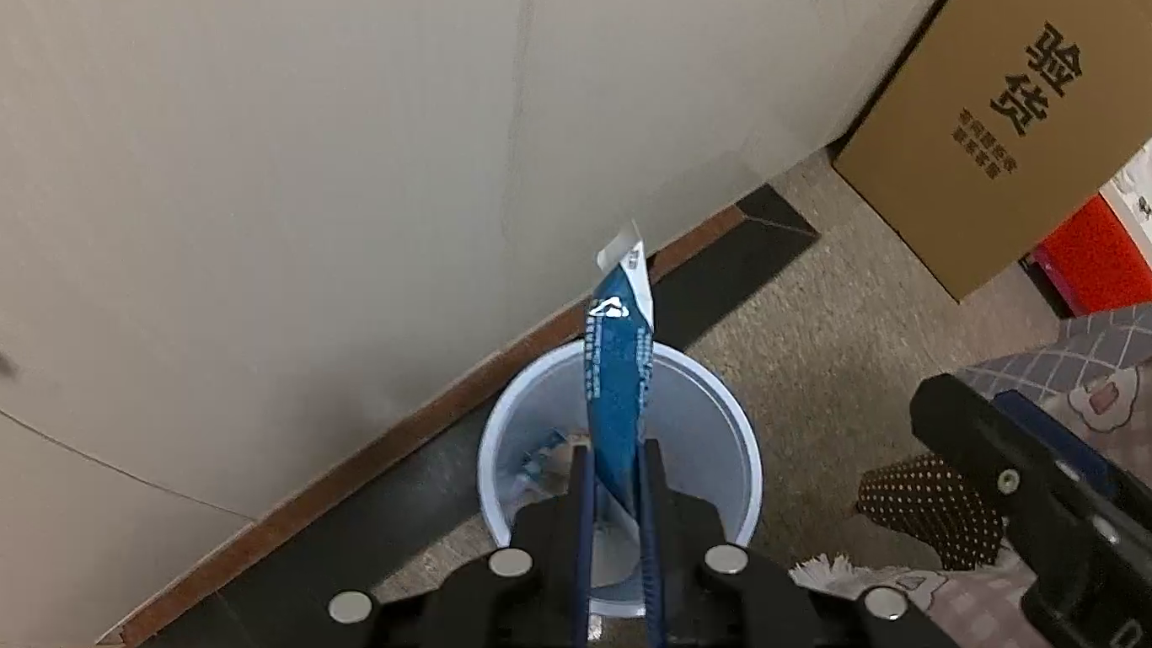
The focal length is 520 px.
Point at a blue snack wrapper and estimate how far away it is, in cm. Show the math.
Location: (617, 342)
Endpoints: (585, 369), (651, 371)
Size in the image = √((651 − 585)² + (371 − 369)²) = 66 px
Real size ≈ 1.7 cm
Distance from the camera = focal length × real size ÷ size in the image = 520 × 1.7 ÷ 66 = 13.4 cm
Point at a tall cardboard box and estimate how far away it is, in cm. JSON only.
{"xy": [954, 160], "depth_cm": 82.9}
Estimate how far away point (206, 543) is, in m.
0.436
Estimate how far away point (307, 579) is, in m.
0.530
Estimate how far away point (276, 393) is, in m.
0.355
